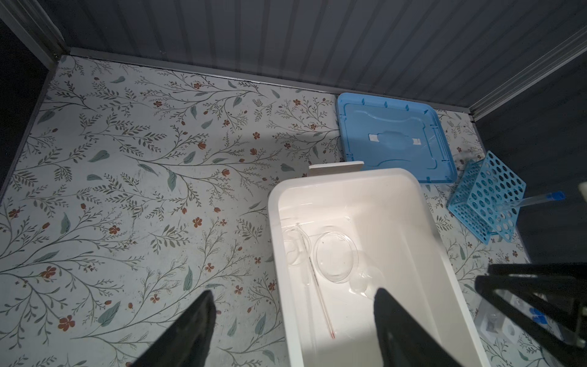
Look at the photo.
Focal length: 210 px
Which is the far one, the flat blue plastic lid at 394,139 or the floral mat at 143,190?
the flat blue plastic lid
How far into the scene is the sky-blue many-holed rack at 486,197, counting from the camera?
roughly 50.3 cm
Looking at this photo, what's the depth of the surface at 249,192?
roughly 42.4 cm
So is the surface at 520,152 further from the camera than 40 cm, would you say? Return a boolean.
true
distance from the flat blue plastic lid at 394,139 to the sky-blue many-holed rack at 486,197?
roughly 25.0 cm
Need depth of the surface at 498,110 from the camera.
roughly 68.8 cm
